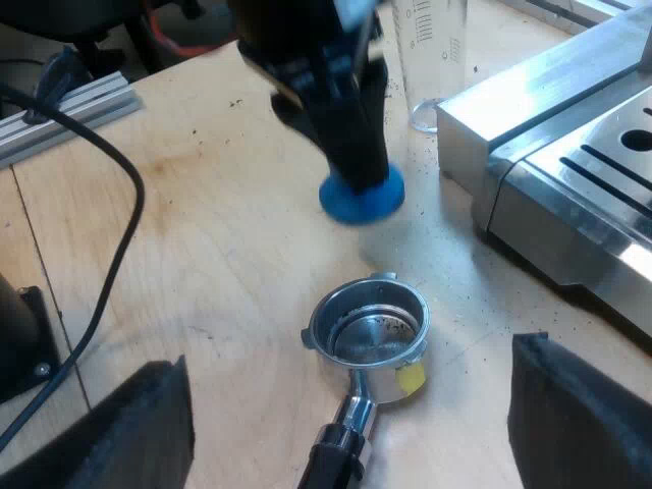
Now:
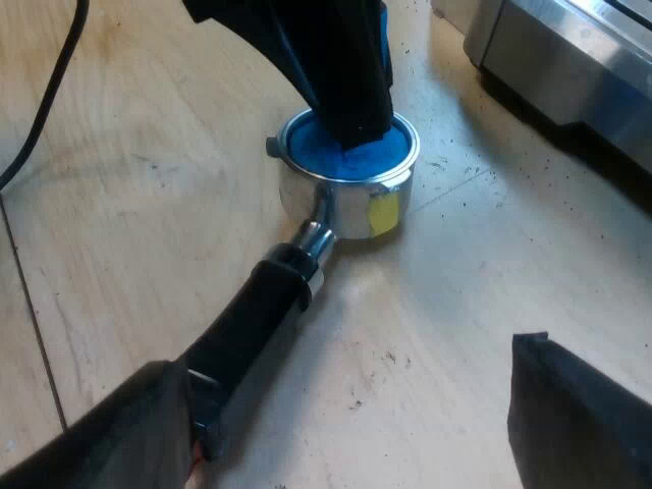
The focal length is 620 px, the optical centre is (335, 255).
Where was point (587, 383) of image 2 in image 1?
on the gripper
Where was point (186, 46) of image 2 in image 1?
[230, 219]
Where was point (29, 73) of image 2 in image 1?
[96, 253]
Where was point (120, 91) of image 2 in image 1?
[176, 265]
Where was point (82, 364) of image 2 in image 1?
out of view
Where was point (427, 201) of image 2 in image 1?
[451, 357]
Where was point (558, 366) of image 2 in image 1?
on the gripper
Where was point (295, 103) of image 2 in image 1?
[328, 268]
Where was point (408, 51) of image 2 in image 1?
[422, 212]
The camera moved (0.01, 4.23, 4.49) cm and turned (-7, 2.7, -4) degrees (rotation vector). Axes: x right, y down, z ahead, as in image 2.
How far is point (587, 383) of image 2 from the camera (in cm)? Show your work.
Match in image 1: it moves with the camera, so can't triangulate
Estimated depth ≈ 9.0 cm
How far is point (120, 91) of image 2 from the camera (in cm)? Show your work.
Match in image 1: (176, 265)
Lens distortion: small
Without the rotation = (176, 265) rotated by (7, -2.7, 4) degrees = (146, 176)
Parallax in y = 176 - 91 = 85 px
Pixels from centre = 176 - 255 = -79 px
Depth = (focal length * move down - pixels from centre * move ahead) / parallax = (620 * 4.23 - (-79) * 4.49) / 85 = (2622.6 - (-354.71)) / 85 = 2977.31 / 85 = 35.0 cm
